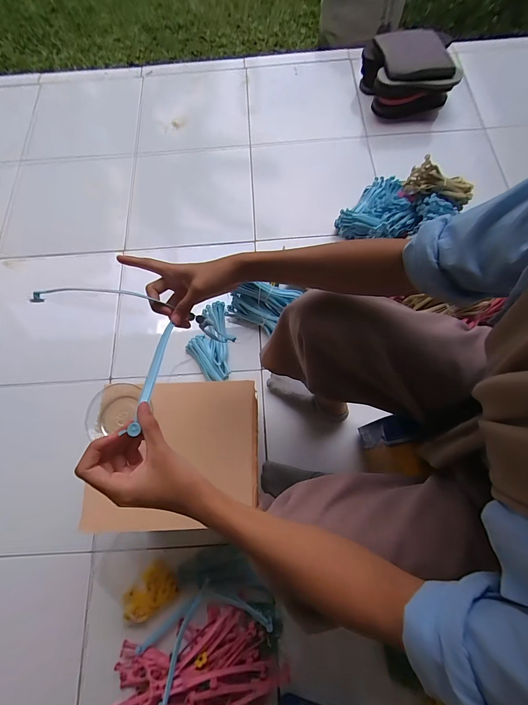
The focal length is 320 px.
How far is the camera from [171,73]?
1.164 metres

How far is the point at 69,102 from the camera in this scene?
120.6 cm

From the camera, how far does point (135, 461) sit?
0.332m

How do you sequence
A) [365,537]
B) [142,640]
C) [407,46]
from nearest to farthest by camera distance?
[365,537], [142,640], [407,46]

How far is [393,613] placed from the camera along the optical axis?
27.1 cm

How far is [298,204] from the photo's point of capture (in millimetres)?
1280

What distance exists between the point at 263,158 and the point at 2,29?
1601mm

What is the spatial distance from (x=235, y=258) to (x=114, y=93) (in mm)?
1268

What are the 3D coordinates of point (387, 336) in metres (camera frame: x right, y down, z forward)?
(0.166, -0.021, 0.436)

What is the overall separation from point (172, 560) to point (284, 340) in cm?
54.9

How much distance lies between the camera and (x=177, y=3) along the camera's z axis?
4.847 feet

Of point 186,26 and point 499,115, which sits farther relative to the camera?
point 186,26

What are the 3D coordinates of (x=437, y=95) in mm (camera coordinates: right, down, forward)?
(541, -801, 1007)

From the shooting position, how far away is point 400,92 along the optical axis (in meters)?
0.981

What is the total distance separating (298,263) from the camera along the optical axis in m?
0.400

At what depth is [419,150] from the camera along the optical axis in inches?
43.23

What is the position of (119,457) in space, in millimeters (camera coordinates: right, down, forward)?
(-145, 105, 324)

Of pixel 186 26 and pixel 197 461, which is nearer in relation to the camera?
pixel 197 461

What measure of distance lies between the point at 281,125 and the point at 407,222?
796 millimetres

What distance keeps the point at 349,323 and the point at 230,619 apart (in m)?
0.643

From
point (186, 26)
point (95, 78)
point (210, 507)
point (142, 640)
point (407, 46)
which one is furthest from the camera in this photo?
point (186, 26)

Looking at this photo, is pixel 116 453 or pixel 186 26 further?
pixel 186 26

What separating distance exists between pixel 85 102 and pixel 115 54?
600mm
